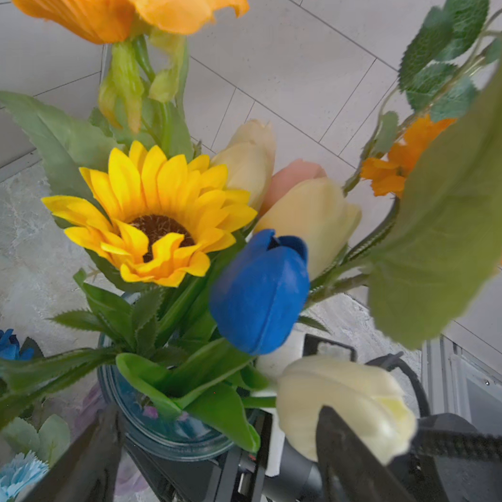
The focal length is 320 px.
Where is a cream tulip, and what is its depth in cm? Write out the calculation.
Pixel: (345, 401)
Endpoints: (276, 406), (411, 411)
Size in pixels = √((411 − 276)² + (411 − 406)²) = 135 px
Actual size ≈ 4.3 cm
Distance from the camera = focal length × actual size / size in pixels = 320 × 4.3 / 135 = 10.2 cm
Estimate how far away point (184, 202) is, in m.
0.131
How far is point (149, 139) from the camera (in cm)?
13.6
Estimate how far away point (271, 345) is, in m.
0.110
